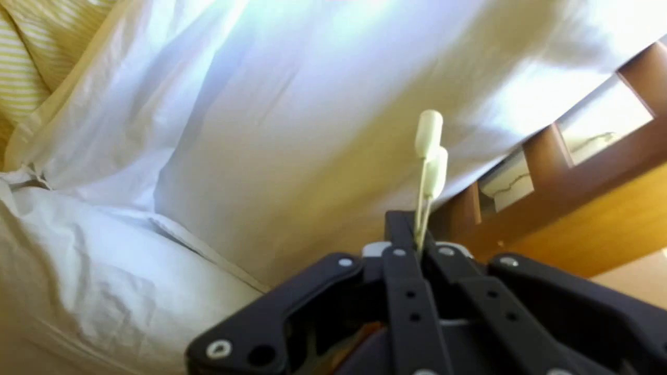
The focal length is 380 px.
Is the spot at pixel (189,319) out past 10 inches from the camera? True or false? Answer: True
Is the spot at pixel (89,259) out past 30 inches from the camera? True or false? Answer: False
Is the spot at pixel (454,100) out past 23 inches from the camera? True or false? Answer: False
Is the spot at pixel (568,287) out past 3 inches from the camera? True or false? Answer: True
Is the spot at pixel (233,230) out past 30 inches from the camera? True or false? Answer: False
